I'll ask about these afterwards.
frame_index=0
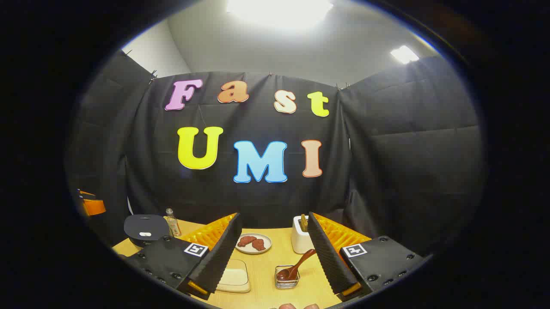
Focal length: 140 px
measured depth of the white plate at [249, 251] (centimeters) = 51
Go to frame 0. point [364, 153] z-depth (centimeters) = 89
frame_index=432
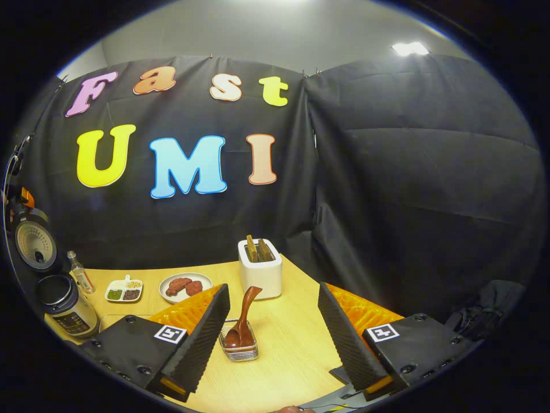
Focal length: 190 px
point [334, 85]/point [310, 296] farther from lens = point [334, 85]
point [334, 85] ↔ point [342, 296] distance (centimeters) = 128
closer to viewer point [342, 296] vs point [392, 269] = point [342, 296]
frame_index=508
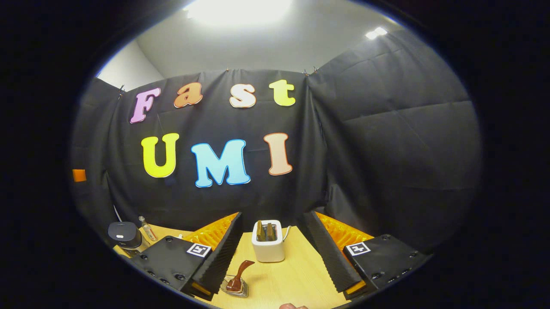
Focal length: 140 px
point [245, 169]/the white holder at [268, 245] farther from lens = point [245, 169]
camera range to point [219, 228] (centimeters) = 10
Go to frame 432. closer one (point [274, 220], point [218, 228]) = point [218, 228]
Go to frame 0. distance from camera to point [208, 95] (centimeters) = 83
